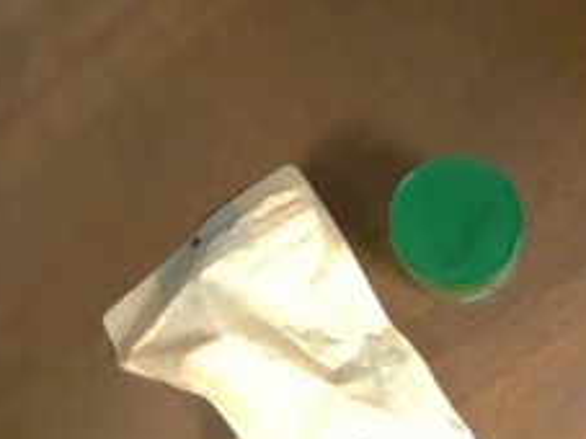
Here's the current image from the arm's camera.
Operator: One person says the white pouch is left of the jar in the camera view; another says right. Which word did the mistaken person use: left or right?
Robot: right
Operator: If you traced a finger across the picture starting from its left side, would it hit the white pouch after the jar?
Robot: no
